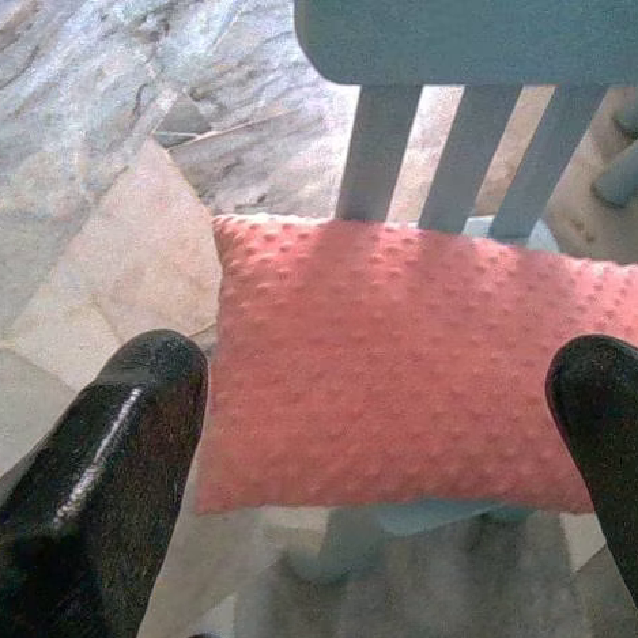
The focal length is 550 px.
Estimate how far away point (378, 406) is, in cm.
37.1
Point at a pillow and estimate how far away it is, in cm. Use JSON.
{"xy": [450, 369], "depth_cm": 39.1}
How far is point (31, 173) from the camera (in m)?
0.82
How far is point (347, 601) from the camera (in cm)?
66.6
